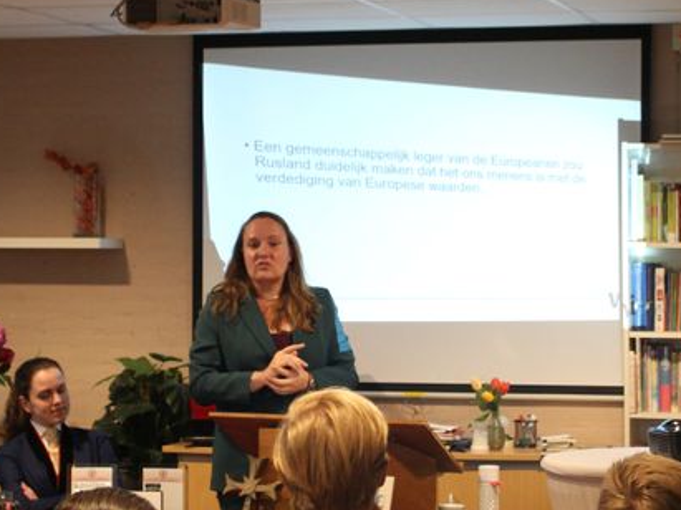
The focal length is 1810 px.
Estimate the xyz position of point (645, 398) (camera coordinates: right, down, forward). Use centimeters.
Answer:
(132, 62, 777)

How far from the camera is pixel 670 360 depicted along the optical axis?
7754 mm

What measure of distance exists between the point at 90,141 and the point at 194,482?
1.90 meters

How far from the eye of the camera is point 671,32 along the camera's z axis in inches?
310

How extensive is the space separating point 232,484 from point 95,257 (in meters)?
4.16

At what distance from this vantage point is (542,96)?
807 centimetres

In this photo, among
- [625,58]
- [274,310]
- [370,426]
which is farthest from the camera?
[625,58]

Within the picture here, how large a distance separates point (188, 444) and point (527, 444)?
1507 mm

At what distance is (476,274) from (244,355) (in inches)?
98.5

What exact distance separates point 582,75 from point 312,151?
131cm

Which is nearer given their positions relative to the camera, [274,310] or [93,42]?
[274,310]

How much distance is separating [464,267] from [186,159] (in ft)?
4.71

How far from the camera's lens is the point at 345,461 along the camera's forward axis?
3218 mm

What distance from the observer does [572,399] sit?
8081 mm

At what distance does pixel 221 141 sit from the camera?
8.50 meters

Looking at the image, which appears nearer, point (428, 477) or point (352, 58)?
point (428, 477)

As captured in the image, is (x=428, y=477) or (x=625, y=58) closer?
(x=428, y=477)

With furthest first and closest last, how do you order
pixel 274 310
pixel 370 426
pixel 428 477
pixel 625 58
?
pixel 625 58 → pixel 274 310 → pixel 428 477 → pixel 370 426

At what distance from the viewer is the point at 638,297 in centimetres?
771

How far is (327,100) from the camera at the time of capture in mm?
8344

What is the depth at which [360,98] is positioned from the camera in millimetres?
8306

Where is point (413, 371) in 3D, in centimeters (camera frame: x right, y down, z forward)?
(34, 54, 836)

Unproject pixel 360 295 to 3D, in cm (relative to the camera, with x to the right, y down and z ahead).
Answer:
(9, 19, 841)
